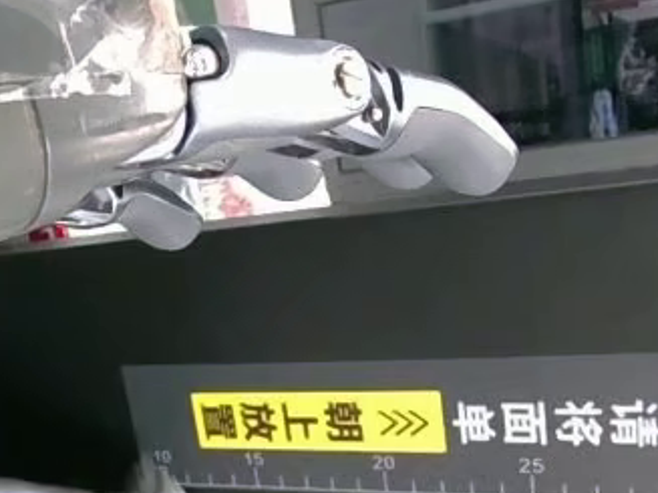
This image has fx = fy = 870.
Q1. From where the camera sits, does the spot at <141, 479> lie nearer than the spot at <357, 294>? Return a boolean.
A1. false

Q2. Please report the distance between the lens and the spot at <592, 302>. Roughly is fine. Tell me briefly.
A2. Somewhere near 256 mm.

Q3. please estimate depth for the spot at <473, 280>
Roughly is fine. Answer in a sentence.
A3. It's 268 mm away.

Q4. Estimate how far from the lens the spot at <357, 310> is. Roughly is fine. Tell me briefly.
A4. Estimated at 283 mm.

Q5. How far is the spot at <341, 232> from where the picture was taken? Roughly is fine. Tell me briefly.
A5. 281 mm from the camera.

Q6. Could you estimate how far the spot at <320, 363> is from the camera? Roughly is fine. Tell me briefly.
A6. 291 mm or so.

